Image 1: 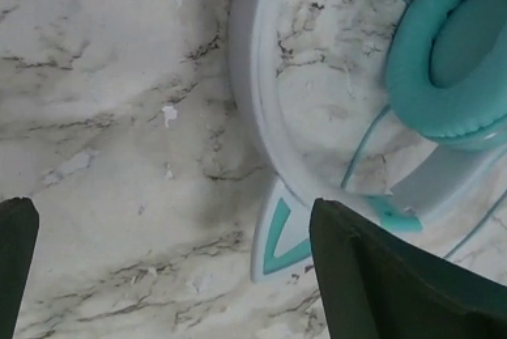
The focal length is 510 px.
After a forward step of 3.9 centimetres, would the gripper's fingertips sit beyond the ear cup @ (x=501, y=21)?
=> No
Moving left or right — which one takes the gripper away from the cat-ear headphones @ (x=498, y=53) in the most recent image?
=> left
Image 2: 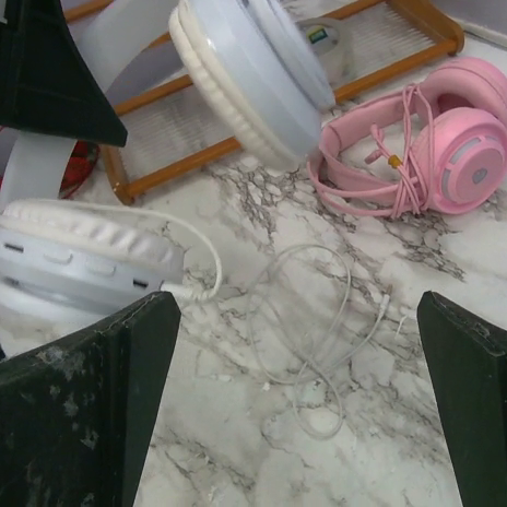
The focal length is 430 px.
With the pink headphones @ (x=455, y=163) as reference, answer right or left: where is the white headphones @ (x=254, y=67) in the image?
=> left
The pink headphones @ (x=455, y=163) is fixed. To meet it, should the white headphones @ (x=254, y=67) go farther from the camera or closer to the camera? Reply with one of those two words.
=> farther
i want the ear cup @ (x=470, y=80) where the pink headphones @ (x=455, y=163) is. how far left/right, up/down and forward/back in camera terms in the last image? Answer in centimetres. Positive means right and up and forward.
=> [-2.4, -8.5, -2.4]
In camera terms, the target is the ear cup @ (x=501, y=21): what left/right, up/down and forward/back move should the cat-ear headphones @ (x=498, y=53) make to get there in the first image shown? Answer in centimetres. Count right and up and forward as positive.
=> [0.8, 1.4, 1.1]
